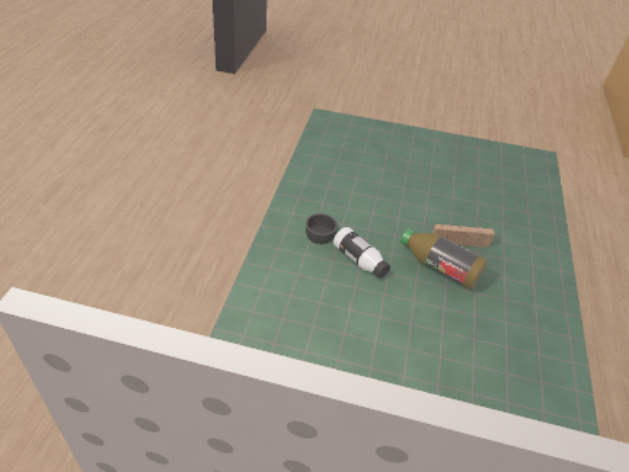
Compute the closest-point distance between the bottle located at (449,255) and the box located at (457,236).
2.1 centimeters.

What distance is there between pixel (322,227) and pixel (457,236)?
25.5 centimeters.

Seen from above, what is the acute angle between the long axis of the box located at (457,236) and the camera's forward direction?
88°.

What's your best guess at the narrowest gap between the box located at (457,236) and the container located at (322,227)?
18.3 centimeters.

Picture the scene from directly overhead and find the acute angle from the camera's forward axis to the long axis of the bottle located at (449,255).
58°.

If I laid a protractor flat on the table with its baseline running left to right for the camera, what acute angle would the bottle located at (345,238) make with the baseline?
49°.

